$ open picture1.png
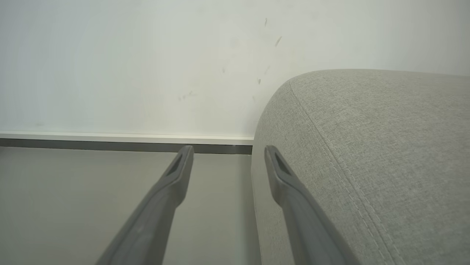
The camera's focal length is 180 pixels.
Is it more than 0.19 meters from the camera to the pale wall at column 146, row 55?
yes
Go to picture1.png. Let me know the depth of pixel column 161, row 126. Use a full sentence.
The photo places pixel column 161, row 126 at a depth of 0.517 meters.
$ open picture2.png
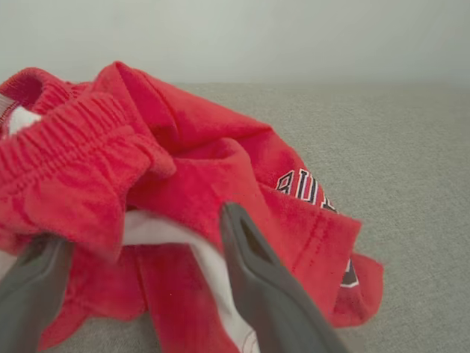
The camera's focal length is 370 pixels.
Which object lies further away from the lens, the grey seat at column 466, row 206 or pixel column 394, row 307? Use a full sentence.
In this photo, of the grey seat at column 466, row 206 and pixel column 394, row 307, the more distant one is the grey seat at column 466, row 206.
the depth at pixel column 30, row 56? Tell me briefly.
The depth of pixel column 30, row 56 is 0.363 meters.
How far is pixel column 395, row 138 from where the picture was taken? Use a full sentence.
Pixel column 395, row 138 lies at roughly 0.287 meters from the camera.
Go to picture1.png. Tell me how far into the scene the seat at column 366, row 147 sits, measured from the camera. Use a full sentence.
Seen from the camera, the seat at column 366, row 147 lies at a depth of 0.144 meters.
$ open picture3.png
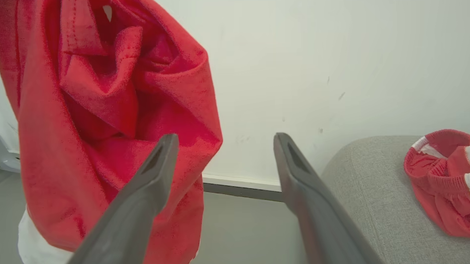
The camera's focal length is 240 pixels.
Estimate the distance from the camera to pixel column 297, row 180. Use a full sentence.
Relative to the camera, pixel column 297, row 180 sits at a depth of 0.082 meters.
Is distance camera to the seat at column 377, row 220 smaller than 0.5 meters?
yes
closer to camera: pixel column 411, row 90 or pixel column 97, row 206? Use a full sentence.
Between pixel column 411, row 90 and pixel column 97, row 206, the one more in the foreground is pixel column 97, row 206.
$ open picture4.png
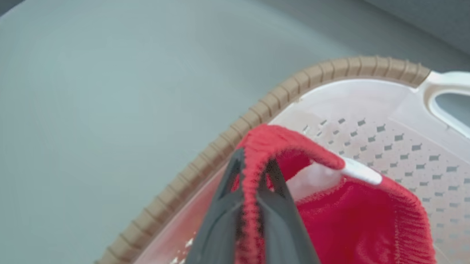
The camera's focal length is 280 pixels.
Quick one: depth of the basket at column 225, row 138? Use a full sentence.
The range from the camera to the basket at column 225, row 138 is 0.132 meters.
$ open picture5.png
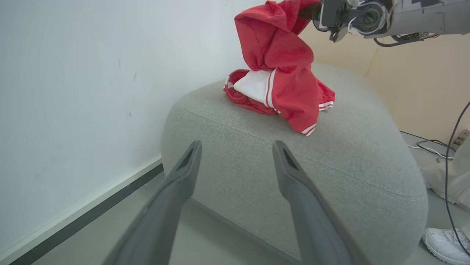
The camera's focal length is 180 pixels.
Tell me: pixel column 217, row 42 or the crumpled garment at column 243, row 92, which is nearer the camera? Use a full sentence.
Between pixel column 217, row 42 and the crumpled garment at column 243, row 92, the lens is nearest to the crumpled garment at column 243, row 92.
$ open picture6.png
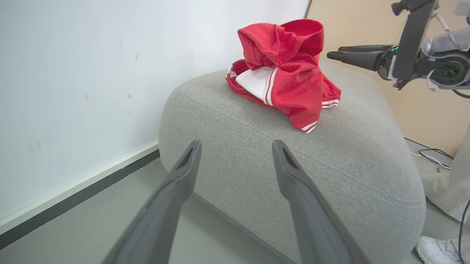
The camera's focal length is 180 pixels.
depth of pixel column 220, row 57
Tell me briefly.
Pixel column 220, row 57 sits 0.675 meters from the camera.
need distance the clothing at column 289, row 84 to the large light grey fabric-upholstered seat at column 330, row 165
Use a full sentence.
The segment joining the clothing at column 289, row 84 and the large light grey fabric-upholstered seat at column 330, row 165 has a length of 0.145 meters.
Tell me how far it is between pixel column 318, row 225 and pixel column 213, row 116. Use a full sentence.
In the real scene, pixel column 318, row 225 and pixel column 213, row 116 are separated by 0.296 meters, point to point.
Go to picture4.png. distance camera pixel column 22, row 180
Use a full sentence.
From the lens, pixel column 22, row 180 is about 0.270 meters away.
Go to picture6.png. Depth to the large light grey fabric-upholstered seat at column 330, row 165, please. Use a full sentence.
The large light grey fabric-upholstered seat at column 330, row 165 lies at roughly 0.280 meters from the camera.
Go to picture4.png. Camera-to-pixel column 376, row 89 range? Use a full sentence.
Pixel column 376, row 89 lies at roughly 0.158 meters from the camera.
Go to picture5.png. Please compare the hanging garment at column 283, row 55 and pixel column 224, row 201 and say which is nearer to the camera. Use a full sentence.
Measured from the camera, the closer of the hanging garment at column 283, row 55 and pixel column 224, row 201 is the hanging garment at column 283, row 55.
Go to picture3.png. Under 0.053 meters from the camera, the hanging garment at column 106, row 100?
no
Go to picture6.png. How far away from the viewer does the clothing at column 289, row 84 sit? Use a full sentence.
The depth at the clothing at column 289, row 84 is 0.282 meters.
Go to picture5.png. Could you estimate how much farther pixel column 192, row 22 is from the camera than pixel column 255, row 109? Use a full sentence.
Along the optical axis, pixel column 192, row 22 is offset behind pixel column 255, row 109 by 0.158 meters.
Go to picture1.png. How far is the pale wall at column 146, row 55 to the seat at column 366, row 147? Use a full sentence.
distance from the pale wall at column 146, row 55 to the seat at column 366, row 147 is roughly 0.452 meters
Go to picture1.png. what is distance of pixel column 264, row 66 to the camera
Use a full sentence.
The estimated depth of pixel column 264, row 66 from the camera is 0.414 meters.
